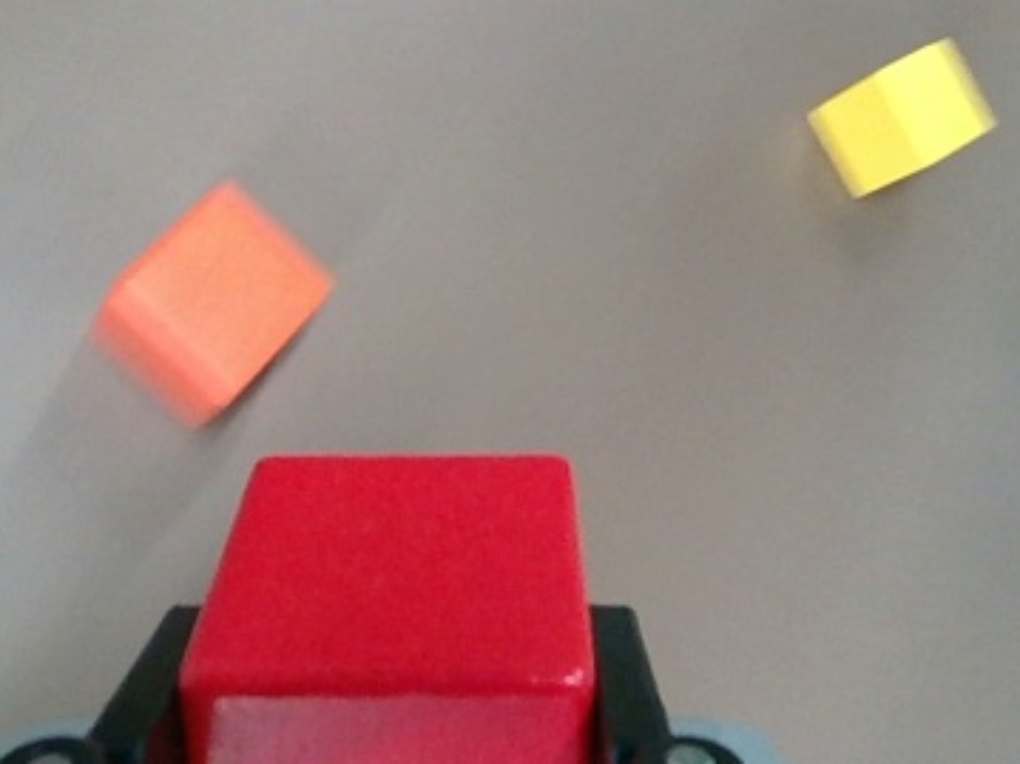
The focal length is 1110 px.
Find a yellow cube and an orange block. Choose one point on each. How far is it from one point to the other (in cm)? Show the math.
Yellow cube: pixel (916, 109), depth ≈ 51.3 cm
Orange block: pixel (214, 299), depth ≈ 34.1 cm
Gap in the image plane ≈ 29.9 cm
Depth gap = 51.3 - 34.1 = 17.2 cm
Straight-line distance = sqrt(gap in the image plane^2 + depth gap^2) = sqrt(29.9^2 + 17.2^2) = 34.5 cm
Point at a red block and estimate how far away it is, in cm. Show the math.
Location: (390, 668)
Edge pixels: (183, 687), (592, 687)
Size in pixels = 592 - 183 = 409 px
True size ≈ 4.8 cm
Distance = focal length * true size / size in pixels = 1110 * 4.8 / 409 = 13.0 cm
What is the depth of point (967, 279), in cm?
55.3
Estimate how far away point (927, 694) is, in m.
0.47
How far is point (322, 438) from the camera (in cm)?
38.7
